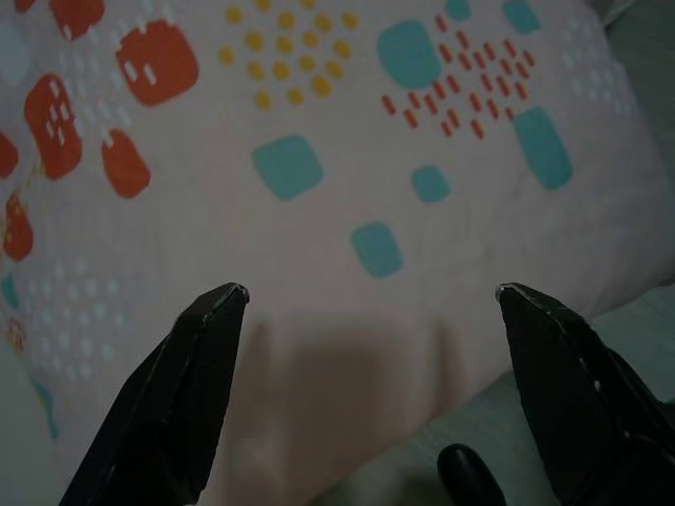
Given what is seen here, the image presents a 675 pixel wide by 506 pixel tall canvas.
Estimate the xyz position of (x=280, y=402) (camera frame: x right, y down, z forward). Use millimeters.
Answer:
(-27, 66, 186)

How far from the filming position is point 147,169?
185 millimetres

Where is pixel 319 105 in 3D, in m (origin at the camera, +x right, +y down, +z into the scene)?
(-0.010, -0.063, 0.186)

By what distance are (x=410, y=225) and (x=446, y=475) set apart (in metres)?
0.649

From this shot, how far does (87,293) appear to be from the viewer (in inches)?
7.58

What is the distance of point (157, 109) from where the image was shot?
18.4 cm

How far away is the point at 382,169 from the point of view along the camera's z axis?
0.188 metres

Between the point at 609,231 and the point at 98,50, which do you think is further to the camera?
the point at 609,231

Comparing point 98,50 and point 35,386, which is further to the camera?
point 35,386

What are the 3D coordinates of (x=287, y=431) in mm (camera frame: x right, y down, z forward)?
(-24, 80, 188)

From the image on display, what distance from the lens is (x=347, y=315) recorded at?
7.31 inches

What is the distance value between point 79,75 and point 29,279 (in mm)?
101

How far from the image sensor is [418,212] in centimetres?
18.9

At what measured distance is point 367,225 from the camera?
185 mm

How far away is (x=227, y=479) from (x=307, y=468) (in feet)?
0.118

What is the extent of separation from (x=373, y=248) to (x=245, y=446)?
0.103 meters

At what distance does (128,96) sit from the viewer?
186 millimetres

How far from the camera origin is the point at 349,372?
189 mm

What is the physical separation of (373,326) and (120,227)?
120mm

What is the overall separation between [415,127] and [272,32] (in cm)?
7.5
